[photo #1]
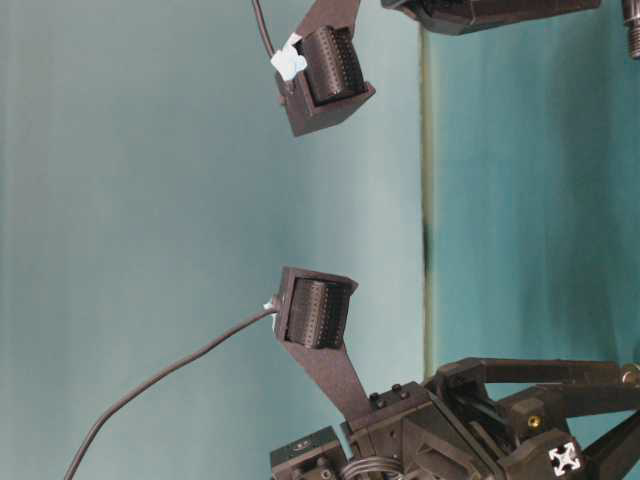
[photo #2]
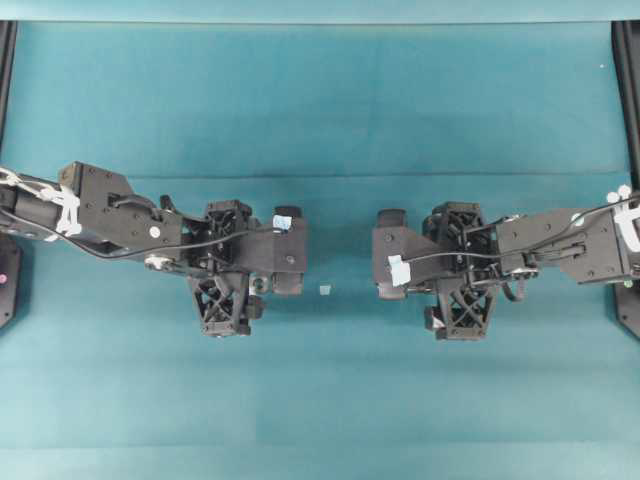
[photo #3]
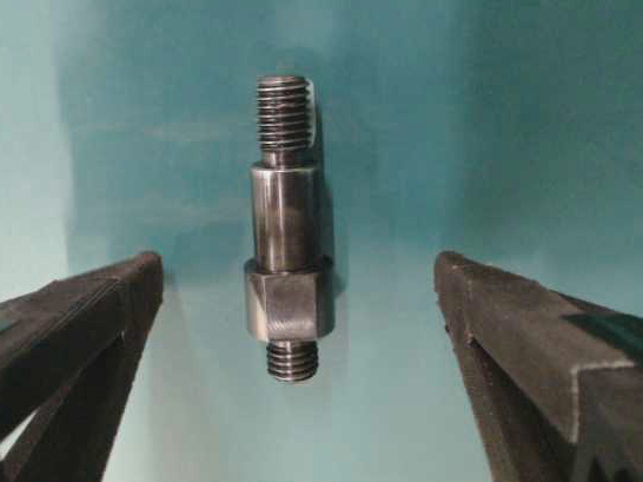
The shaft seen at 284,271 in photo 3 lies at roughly 16cm from the camera.
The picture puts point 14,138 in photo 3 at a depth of 16cm.
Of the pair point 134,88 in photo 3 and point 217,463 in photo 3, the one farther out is point 217,463 in photo 3.
